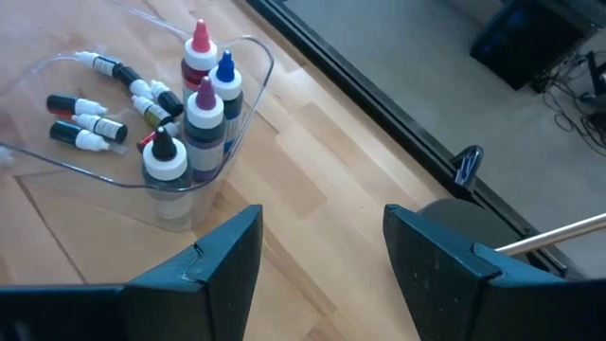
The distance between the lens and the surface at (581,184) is 1.96 m.
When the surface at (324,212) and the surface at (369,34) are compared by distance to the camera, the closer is the surface at (324,212).
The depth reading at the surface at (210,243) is 0.07 m.
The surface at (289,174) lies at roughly 0.34 m from the camera.
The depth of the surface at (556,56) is 2.00 m.
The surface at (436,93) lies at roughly 2.02 m from the camera.
